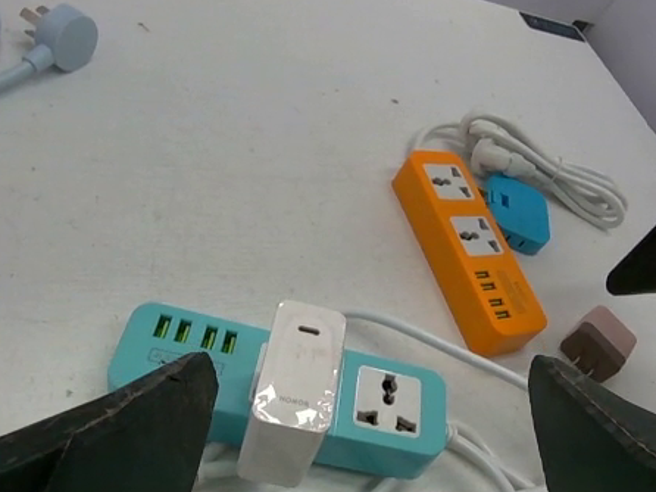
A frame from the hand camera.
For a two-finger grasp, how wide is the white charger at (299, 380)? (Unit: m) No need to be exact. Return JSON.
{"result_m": 0.03}

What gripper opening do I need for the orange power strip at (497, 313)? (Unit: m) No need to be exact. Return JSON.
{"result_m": 0.06}

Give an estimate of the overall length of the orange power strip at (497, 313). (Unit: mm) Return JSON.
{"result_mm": 160}

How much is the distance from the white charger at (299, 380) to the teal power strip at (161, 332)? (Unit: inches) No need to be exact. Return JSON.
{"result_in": 4}

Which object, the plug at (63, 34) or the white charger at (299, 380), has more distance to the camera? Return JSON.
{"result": "plug"}

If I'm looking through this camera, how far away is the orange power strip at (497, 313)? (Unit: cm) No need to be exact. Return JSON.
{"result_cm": 37}

